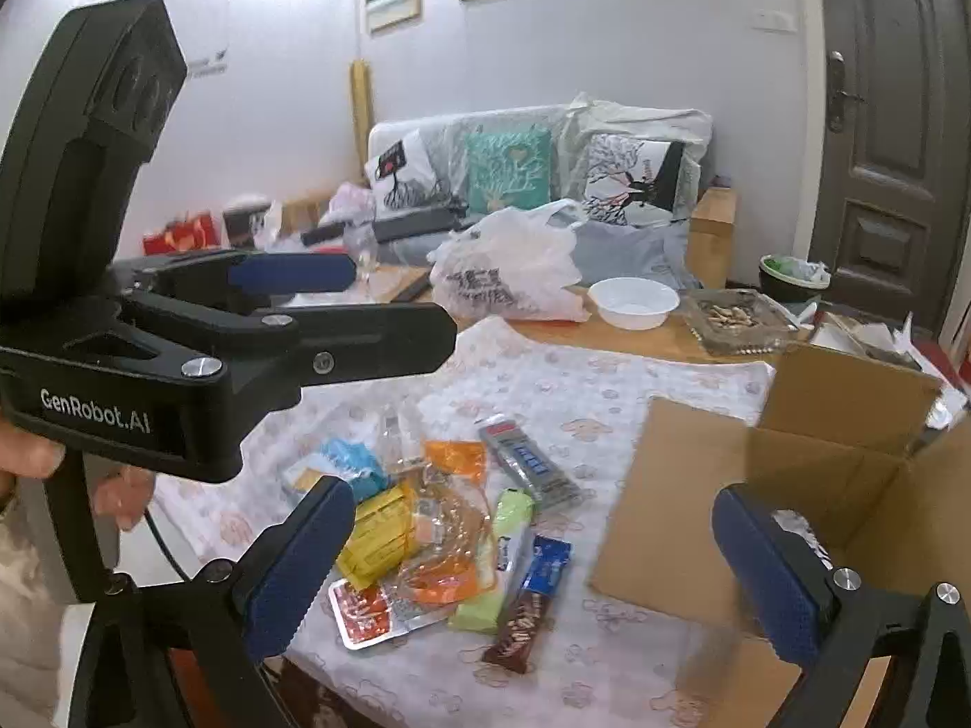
<question>Say the depth of the yellow packet. I need it in cm. Answer in a sentence.</question>
<answer>In camera coordinates, the yellow packet has a depth of 32.1 cm.</answer>
<question>In the real world, how wide is the grey bar (cm)? Answer in a sentence.</question>
<answer>The width of the grey bar is 4.3 cm.</answer>
<question>Work out how far the grey bar is from the camera's viewpoint. I need it in cm. Answer in a sentence.</question>
<answer>From where the picture was taken, the grey bar is about 39.8 cm away.</answer>
<question>What distance is the open cardboard box from the camera at (cm)? Answer in a sentence.</question>
<answer>The camera is separated from the open cardboard box by 24.6 cm.</answer>
